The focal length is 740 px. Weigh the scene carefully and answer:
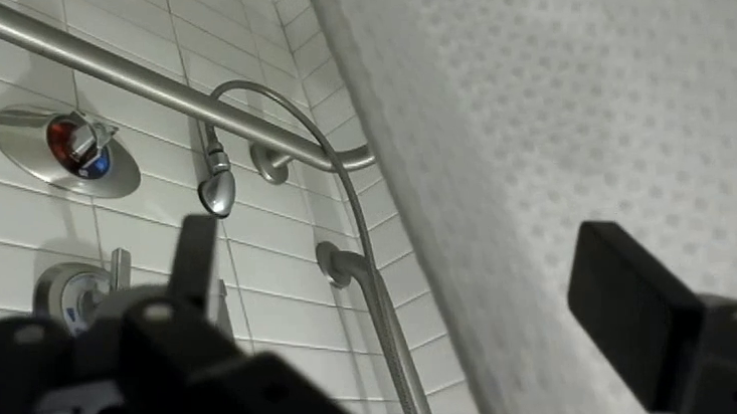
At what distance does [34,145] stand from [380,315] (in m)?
0.628

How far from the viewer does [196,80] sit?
1165mm

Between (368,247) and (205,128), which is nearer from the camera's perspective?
(205,128)

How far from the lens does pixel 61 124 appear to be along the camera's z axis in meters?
0.828

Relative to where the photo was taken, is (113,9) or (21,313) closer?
(21,313)

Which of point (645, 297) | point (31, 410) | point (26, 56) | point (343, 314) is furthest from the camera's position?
point (343, 314)

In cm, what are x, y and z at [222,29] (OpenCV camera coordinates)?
(-26.9, -32.9, 133.0)

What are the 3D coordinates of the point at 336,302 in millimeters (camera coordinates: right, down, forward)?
(-53, 152, 1185)

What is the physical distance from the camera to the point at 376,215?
1.331 m

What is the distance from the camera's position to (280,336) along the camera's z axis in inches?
40.11

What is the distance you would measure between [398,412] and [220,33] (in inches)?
28.42

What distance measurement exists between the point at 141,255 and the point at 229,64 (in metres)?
0.526

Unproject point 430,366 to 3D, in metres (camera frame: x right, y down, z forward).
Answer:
(0.095, 0.253, 1.214)

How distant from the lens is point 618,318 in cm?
15.3

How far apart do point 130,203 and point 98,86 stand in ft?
0.601

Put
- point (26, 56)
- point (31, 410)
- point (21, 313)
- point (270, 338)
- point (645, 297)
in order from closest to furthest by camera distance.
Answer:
point (31, 410) < point (645, 297) < point (21, 313) < point (26, 56) < point (270, 338)

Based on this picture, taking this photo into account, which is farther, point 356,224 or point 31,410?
point 356,224

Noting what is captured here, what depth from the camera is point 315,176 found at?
4.342 feet

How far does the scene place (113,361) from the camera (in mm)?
109

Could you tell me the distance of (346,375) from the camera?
1.109 meters

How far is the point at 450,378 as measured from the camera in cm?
120.1

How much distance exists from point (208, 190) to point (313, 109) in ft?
1.521

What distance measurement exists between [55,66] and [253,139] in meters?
0.323
